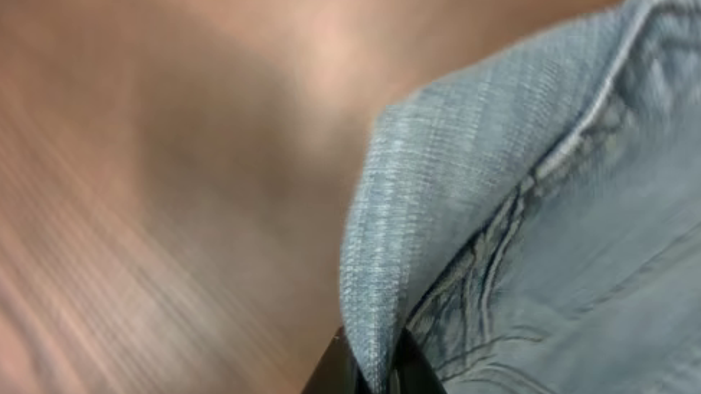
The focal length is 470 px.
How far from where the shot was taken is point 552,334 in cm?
22.5

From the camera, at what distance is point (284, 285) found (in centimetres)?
27.6

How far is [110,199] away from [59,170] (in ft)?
0.168

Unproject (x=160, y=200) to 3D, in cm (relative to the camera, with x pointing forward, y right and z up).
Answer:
(31.0, -12.2, -0.2)

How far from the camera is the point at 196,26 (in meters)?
0.322

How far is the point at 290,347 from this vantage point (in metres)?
0.269

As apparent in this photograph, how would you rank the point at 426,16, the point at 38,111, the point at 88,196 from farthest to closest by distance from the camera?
the point at 38,111 → the point at 88,196 → the point at 426,16

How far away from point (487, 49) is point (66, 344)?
32.3cm

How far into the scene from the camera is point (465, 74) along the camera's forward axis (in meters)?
0.256

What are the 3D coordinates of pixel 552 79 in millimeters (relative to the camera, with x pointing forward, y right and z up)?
(243, 109, 63)

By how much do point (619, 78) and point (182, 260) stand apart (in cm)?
27.4

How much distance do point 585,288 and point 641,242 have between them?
0.036 meters

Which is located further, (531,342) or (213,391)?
(213,391)

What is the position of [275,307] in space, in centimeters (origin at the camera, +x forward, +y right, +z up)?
(27.5, -4.2, -6.3)

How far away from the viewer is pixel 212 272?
0.292m

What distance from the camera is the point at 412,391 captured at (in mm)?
66

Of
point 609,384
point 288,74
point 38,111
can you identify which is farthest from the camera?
point 38,111

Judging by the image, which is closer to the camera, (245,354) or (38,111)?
(245,354)

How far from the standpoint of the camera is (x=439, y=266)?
9.66 inches

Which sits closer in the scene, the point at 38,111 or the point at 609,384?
the point at 609,384

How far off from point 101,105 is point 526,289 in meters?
0.305

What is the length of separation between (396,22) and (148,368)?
0.850ft

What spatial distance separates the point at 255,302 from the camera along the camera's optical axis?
0.918 feet
